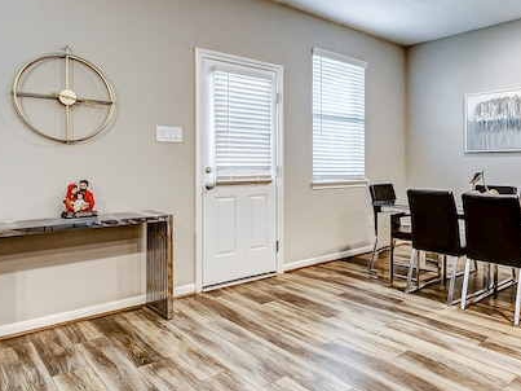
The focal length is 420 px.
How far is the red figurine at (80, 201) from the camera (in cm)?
286.1
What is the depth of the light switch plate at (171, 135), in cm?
344.9
